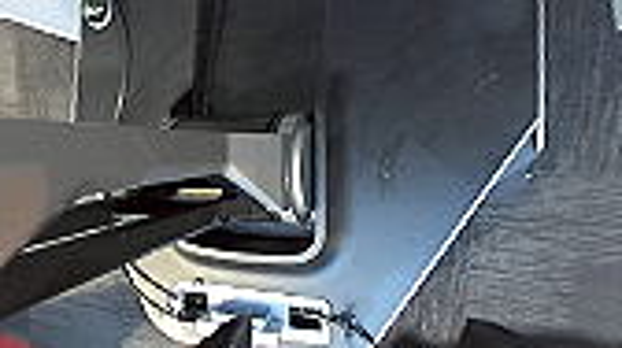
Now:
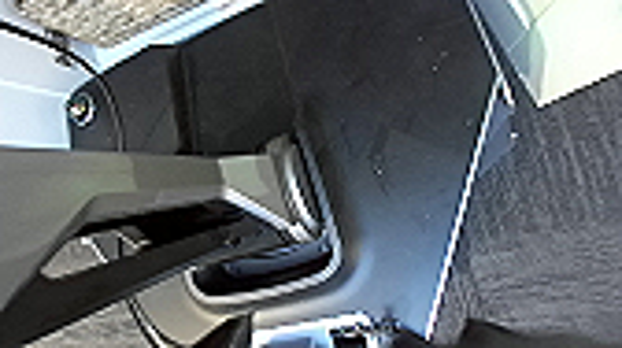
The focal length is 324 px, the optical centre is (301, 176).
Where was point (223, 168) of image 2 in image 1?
[231, 143]
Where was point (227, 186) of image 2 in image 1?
[230, 164]
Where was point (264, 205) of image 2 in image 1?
[261, 187]
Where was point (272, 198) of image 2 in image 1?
[271, 182]
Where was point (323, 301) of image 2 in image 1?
[294, 279]
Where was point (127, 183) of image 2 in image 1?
[127, 162]
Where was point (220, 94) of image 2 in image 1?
[247, 39]
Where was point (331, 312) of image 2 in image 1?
[298, 291]
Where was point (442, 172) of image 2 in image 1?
[446, 197]
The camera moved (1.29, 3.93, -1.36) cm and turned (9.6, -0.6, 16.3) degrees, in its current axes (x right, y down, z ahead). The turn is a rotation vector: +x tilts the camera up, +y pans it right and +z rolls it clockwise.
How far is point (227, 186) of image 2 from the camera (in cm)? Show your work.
Same point in image 1: (230, 164)
Lens distortion: small
With the camera's turn undone = (230, 164) rotated by (-9.6, 0.6, -16.3) degrees = (240, 238)
Shift in y = 238 - 186 = 52 px
Pixels from centre = 238 - 176 = 62 px
Depth = (focal length * move down - pixels from centre * move ahead) / shift = (324 * 3.93 - 62 * (-1.36)) / 52 = (1273.32 - (-84.32)) / 52 = 1357.64 / 52 = 26.1 cm
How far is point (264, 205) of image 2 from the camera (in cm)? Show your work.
Same point in image 1: (261, 187)
Lens distortion: small
With the camera's turn undone = (261, 187) rotated by (-9.6, 0.6, -16.3) degrees = (276, 252)
Shift in y = 252 - 205 = 47 px
Pixels from centre = 252 - 176 = 76 px
Depth = (focal length * move down - pixels from centre * move ahead) / shift = (324 * 3.93 - 76 * (-1.36)) / 47 = (1273.32 - (-103.36)) / 47 = 1376.68 / 47 = 29.3 cm
